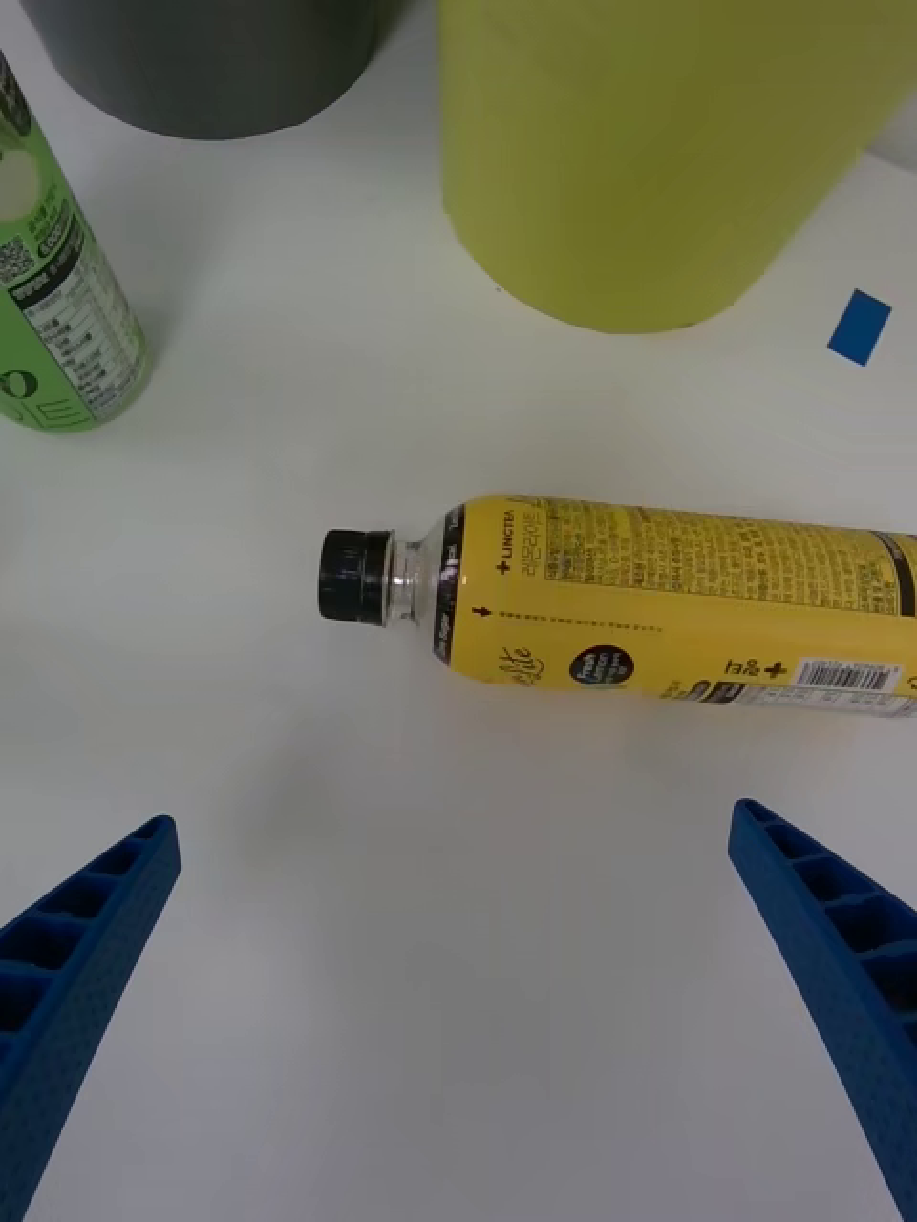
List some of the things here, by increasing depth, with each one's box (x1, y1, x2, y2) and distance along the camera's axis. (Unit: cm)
1. yellow bottle: [319, 496, 917, 716], 22.1 cm
2. yellow bottle: [439, 0, 917, 332], 24.3 cm
3. green bottle: [0, 53, 147, 432], 25.1 cm
4. dark gray container: [23, 0, 378, 139], 29.9 cm

